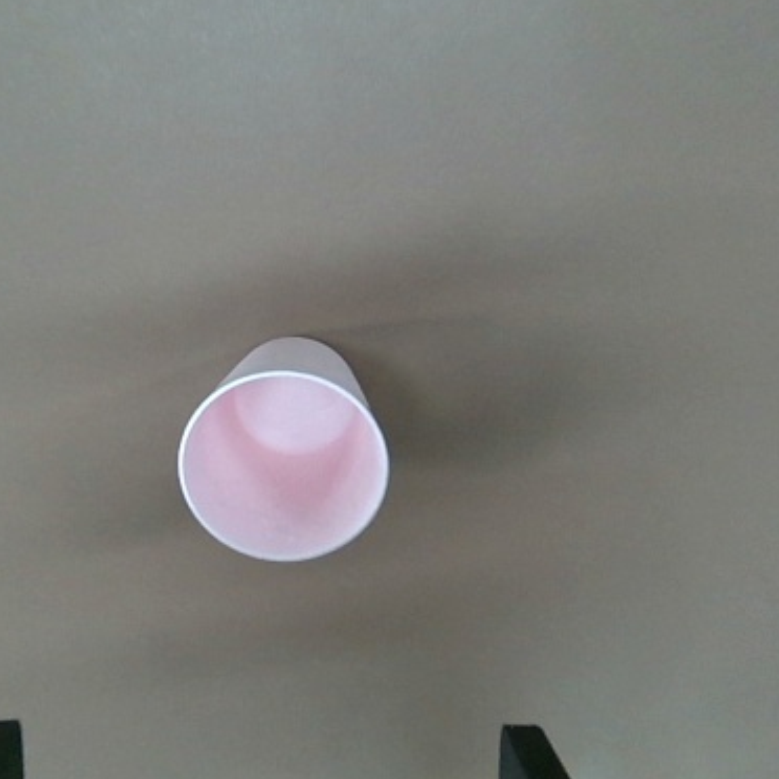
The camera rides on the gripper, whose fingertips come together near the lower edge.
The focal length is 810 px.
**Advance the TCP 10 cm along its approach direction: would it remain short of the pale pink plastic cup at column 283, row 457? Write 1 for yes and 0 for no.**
1

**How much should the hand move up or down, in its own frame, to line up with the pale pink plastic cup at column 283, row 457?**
up 3.4 cm

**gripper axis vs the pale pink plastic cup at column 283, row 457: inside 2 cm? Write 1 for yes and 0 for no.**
0

